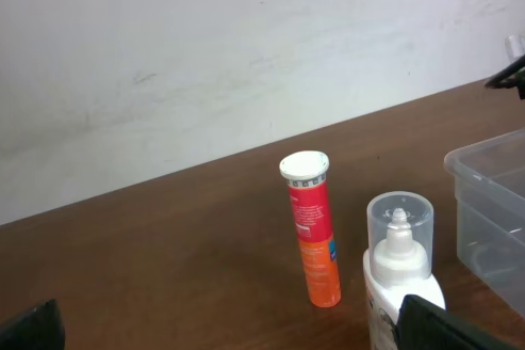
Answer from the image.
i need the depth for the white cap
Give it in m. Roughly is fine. Somewhere near 0.24 m.
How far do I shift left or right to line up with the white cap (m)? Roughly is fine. 0.05 m right, approximately.
